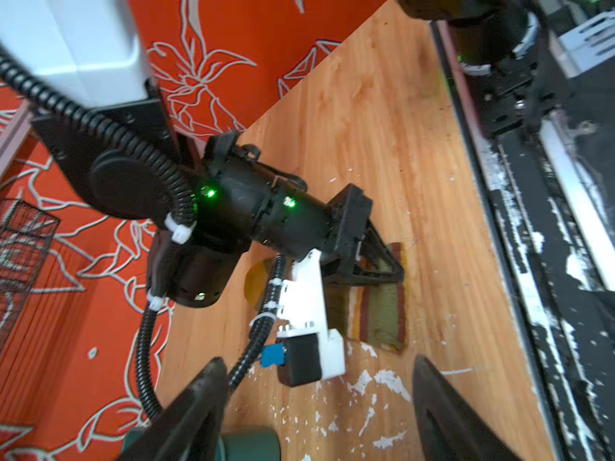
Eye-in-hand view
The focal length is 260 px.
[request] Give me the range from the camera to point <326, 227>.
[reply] Estimated at 8.6 inches.
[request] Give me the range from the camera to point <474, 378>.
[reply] Estimated at 8.2 inches.
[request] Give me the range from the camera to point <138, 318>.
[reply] Estimated at 25.7 inches.
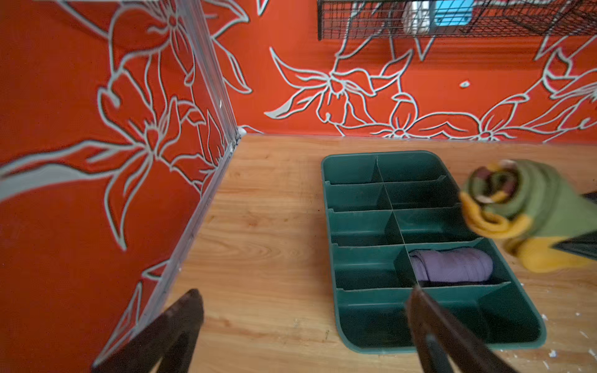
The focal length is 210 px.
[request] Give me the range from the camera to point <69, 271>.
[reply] Estimated at 10.6 inches.
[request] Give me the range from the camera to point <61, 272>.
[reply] Estimated at 10.2 inches.
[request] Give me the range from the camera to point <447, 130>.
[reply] Estimated at 23.1 inches.
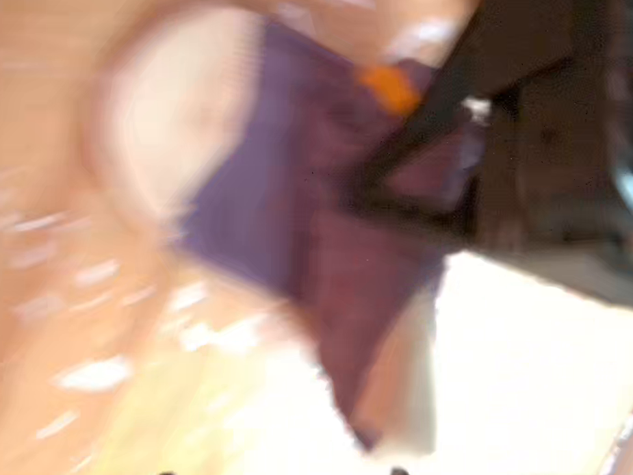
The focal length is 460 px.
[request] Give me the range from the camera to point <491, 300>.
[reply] Estimated at 8.1 inches.
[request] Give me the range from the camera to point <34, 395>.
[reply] Estimated at 6.6 inches.
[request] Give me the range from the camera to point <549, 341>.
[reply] Estimated at 8.5 inches.
